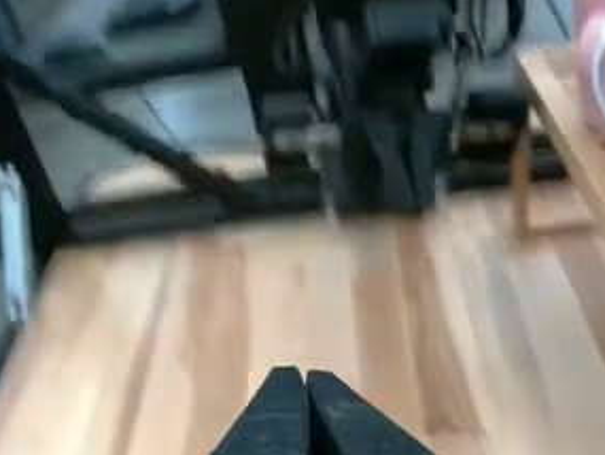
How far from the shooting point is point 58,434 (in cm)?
53.7

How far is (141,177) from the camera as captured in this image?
2.745ft

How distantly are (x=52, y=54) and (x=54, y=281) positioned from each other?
19.15 inches

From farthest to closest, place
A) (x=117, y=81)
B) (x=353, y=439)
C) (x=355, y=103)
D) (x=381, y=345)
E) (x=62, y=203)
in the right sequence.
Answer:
(x=117, y=81) > (x=62, y=203) > (x=381, y=345) > (x=355, y=103) > (x=353, y=439)

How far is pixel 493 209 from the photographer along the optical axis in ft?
2.28

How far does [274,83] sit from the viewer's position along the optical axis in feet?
3.50

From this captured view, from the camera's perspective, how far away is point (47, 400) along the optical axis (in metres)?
0.57

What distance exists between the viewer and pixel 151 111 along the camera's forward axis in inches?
41.93

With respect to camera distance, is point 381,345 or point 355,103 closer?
point 355,103

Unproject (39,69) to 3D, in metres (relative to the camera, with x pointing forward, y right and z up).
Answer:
(0.641, -0.248, 0.148)

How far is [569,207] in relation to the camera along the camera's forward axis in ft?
2.22

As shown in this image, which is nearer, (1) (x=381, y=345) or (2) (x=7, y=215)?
(1) (x=381, y=345)

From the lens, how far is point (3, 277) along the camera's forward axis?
74.0 centimetres

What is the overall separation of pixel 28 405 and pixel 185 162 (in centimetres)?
28.2

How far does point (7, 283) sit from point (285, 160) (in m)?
0.35

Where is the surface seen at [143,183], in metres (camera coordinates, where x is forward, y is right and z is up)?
(0.818, -0.191, 0.051)

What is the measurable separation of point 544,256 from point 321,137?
9.87 inches

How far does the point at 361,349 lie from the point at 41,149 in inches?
15.08

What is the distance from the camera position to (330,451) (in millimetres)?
81

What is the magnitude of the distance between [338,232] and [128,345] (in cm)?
23.8

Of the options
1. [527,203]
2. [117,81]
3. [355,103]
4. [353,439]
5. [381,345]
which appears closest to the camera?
[353,439]

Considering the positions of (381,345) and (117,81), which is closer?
(381,345)

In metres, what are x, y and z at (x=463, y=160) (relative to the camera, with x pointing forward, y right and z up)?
(0.743, 0.165, 0.068)
